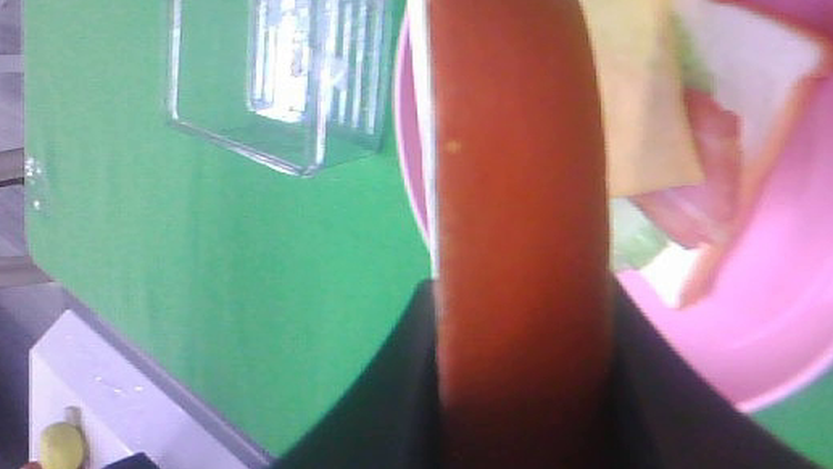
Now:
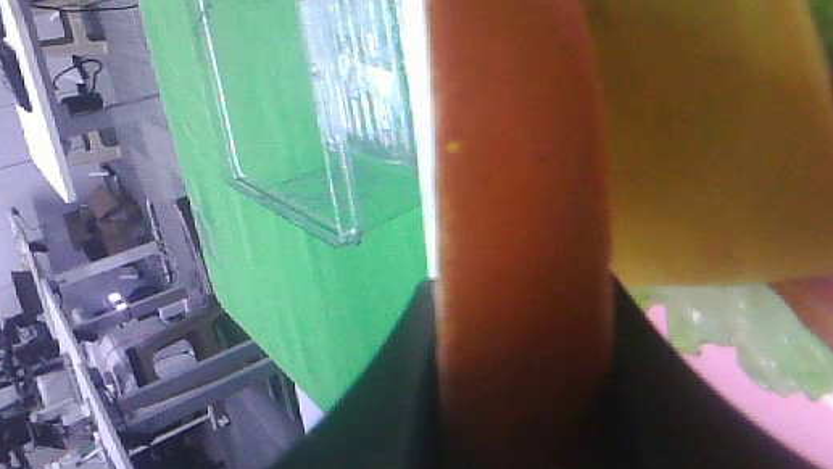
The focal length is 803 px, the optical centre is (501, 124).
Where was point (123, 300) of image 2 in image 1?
out of view
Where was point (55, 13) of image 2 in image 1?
out of view
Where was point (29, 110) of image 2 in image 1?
out of view
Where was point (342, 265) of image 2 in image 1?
[228, 217]
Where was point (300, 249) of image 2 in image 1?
[177, 203]
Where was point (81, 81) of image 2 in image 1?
out of view
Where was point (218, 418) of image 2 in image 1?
out of view
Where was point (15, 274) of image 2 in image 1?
out of view
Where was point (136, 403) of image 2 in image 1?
out of view
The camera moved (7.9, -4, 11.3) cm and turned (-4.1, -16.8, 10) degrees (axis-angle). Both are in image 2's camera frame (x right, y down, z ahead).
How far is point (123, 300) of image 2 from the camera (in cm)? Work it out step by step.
Same point in image 1: out of view, so can't triangulate
Estimated depth ≈ 412.6 cm
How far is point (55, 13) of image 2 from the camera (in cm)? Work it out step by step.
Same point in image 1: out of view, so can't triangulate
Estimated depth ≈ 379.4 cm
